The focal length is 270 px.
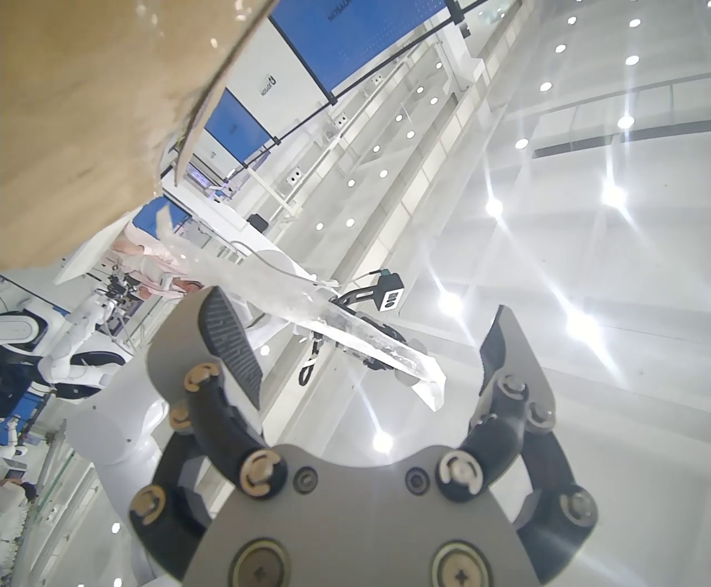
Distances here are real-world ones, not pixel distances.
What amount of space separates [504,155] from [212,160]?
5.833 meters

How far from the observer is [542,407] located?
79 millimetres

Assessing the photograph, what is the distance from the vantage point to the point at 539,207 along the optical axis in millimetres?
4755

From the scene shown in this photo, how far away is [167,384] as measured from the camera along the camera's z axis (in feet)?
0.265

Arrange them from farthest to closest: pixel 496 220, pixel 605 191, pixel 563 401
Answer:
1. pixel 496 220
2. pixel 605 191
3. pixel 563 401

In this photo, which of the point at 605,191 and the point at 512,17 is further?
the point at 512,17

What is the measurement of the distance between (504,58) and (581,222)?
5.494m

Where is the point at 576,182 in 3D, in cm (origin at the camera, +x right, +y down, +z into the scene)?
(371.4, -194.0, 445.0)

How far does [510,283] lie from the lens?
4.592 meters

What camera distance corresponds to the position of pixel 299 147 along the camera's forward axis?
6.263 m

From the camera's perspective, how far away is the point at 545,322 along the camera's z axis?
13.103 ft

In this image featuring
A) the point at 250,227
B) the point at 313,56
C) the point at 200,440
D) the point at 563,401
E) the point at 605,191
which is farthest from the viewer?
the point at 250,227

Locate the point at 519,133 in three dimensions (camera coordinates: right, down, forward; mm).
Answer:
(3337, -3440, 5528)

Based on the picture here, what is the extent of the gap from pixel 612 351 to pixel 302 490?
15.379 ft

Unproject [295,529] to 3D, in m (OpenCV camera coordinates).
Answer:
(-0.014, 0.050, 0.054)

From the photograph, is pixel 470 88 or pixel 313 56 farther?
pixel 470 88

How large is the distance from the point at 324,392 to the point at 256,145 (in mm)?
4808

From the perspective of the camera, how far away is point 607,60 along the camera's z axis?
4.603 m

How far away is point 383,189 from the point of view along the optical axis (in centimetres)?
647.5

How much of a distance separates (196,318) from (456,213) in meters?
6.457

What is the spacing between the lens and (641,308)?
327.6cm

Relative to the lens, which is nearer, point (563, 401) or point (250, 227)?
point (563, 401)

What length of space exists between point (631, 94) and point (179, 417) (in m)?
7.245
